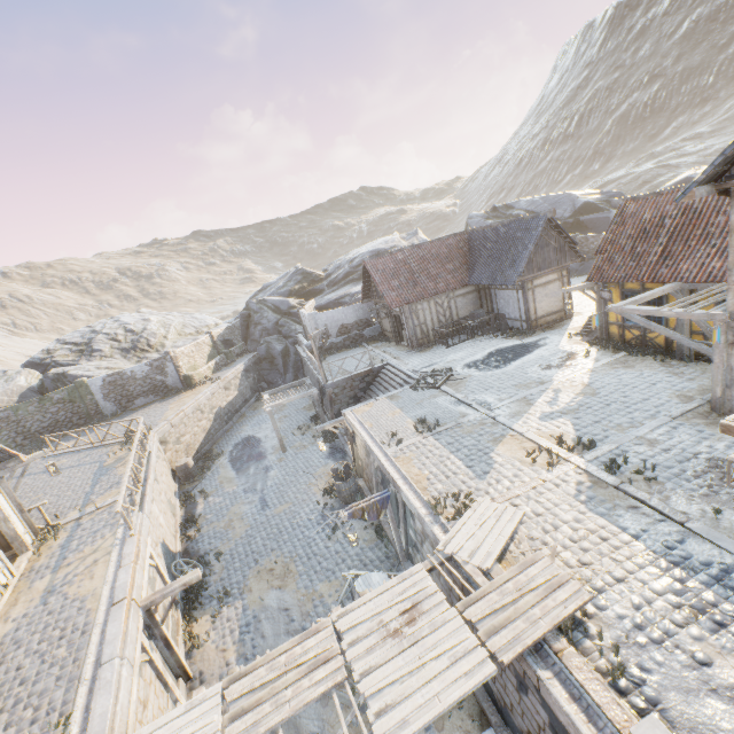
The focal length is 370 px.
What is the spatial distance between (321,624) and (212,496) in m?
14.4

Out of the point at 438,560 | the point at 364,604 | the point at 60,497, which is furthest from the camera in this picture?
the point at 60,497

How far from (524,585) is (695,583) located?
2.79 m

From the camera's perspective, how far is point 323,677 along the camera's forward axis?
20.3 ft

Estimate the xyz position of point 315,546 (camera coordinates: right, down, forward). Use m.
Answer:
(-1.95, 6.85, 14.01)

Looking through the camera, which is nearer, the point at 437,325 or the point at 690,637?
the point at 690,637

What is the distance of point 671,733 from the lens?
443 cm

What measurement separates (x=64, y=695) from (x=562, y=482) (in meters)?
11.8

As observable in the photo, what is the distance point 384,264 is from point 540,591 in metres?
20.2

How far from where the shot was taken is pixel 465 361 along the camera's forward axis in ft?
62.1

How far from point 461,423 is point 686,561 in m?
7.14

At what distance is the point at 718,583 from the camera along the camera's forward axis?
6.21m

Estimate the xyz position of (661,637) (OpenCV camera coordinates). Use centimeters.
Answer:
(457, 420, 571)

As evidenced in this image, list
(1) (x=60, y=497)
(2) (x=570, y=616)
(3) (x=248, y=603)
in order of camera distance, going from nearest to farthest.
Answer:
(2) (x=570, y=616)
(3) (x=248, y=603)
(1) (x=60, y=497)

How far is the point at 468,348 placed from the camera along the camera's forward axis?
20.8 meters

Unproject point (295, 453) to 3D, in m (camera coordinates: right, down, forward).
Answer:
(-4.18, 5.05, 21.39)

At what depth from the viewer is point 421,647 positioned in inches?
245

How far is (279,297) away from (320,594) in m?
31.2

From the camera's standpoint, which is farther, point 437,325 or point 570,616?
point 437,325

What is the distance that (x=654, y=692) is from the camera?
16.8 feet

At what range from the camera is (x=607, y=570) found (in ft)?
22.6

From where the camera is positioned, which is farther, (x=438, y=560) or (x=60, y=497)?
(x=60, y=497)

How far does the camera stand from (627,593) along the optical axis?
6.43 meters
